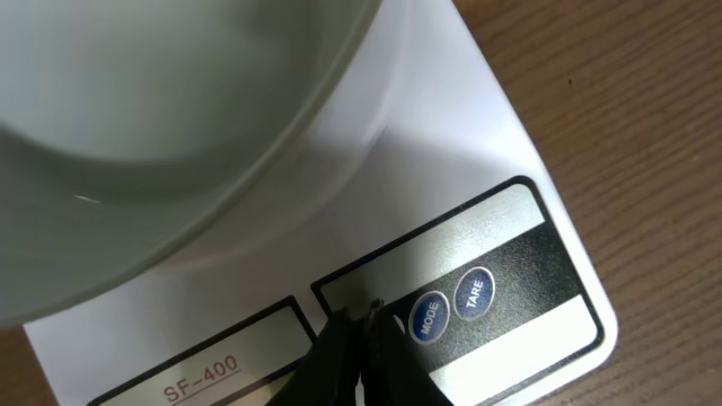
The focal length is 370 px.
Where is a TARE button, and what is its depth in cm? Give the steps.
Position in the image: (476, 294)
Opposite edges: (463, 319), (485, 268)
Apparent size = √((485 - 463)² + (319 - 268)²) = 56 px
True size ≈ 1.6 cm
Depth = focal length · true size / apparent size = 370 · 1.6 / 56 = 10.6 cm
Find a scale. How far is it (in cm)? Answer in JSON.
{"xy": [474, 134], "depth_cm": 10.2}
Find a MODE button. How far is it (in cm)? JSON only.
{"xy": [430, 318], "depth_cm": 10.4}
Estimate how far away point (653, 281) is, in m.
0.121
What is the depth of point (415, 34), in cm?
10.3
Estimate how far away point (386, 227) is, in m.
0.102
